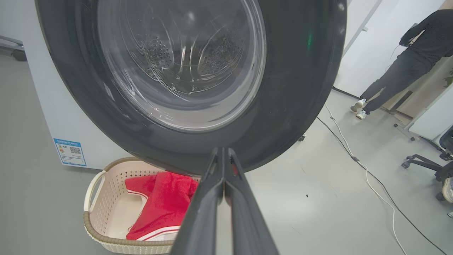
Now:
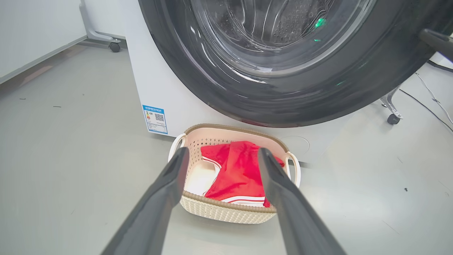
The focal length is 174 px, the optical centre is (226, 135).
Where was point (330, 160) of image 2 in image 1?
[251, 176]
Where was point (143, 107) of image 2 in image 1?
[55, 140]
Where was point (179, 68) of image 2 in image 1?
[96, 107]
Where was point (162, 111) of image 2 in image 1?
[78, 144]
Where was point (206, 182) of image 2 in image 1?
[132, 215]
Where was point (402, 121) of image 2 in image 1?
[306, 138]
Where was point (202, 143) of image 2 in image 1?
[127, 176]
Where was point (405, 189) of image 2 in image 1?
[306, 195]
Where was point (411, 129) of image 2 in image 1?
[312, 144]
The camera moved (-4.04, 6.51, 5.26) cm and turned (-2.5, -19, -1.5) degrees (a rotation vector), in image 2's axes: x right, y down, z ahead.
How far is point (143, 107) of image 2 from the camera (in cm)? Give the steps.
In image 1: (55, 140)
Lens distortion: too large to triangulate
Depth ≈ 51.4 cm
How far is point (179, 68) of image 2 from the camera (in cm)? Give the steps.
In image 1: (96, 107)
Lens distortion: small
Corrected for the turn = (96, 107) rotated by (2.5, 19, 1.5) degrees = (170, 102)
Parallax in y = 102 − 68 = 34 px
Pixels from centre = 102 − 135 = -33 px
Depth = (focal length × move down − pixels from centre × move ahead) ÷ parallax = (174 × 6.51 − (-33) × 5.26) ÷ 34 = (1132.74 − (-173.58)) ÷ 34 = 1306.32 ÷ 34 = 38.4 cm
